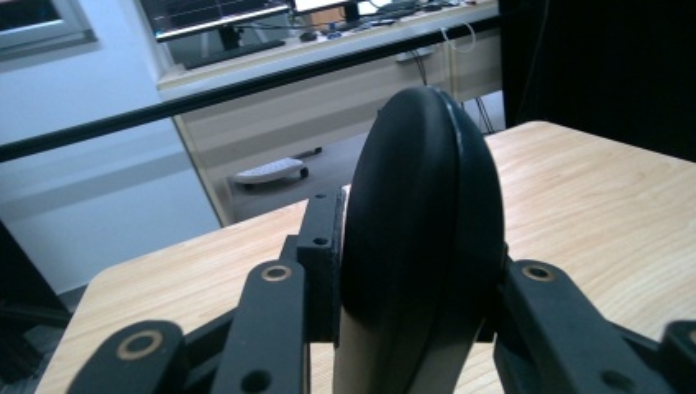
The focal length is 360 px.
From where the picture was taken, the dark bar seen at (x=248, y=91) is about 1.10 meters away.
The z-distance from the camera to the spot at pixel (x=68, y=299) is 1.41 meters.
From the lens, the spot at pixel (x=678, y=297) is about 0.30 meters away.
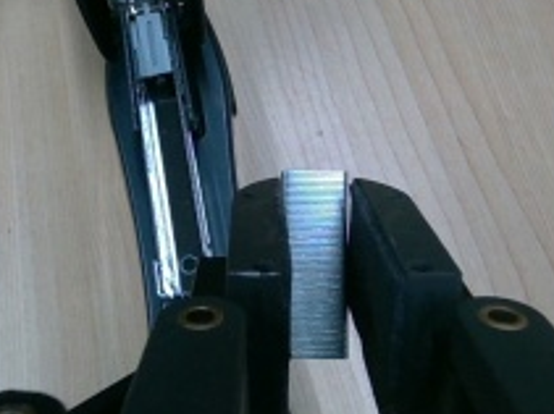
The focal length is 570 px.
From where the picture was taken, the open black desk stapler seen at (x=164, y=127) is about 0.20 meters away.
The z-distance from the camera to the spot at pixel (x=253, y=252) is 0.08 meters.
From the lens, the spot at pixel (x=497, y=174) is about 0.24 meters away.
